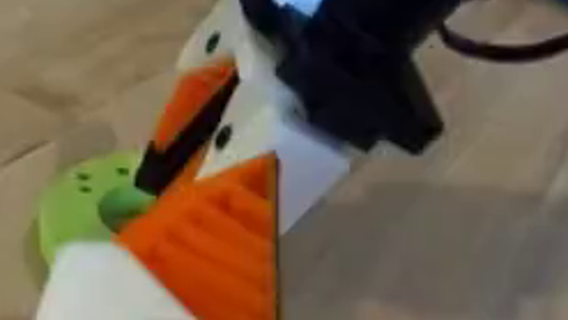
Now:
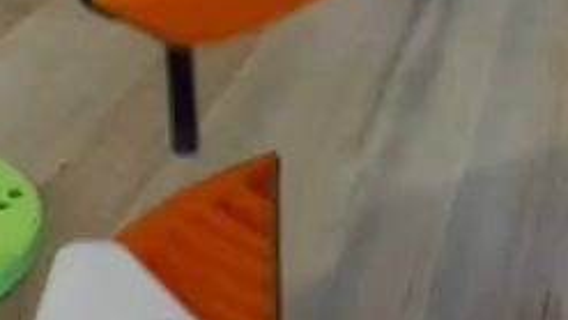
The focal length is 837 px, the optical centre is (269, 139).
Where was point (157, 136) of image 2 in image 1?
hidden
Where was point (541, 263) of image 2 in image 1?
out of view
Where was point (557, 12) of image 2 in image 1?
out of view
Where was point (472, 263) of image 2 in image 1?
out of view
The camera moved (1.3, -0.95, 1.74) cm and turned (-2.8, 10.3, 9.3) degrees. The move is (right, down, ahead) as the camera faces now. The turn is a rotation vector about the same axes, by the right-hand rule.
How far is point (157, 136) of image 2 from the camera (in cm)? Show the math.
Same point in image 1: hidden, so can't triangulate
Depth by eye: about 44.9 cm
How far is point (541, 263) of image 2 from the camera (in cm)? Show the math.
Same point in image 1: out of view, so can't triangulate
Depth by eye: about 41.2 cm
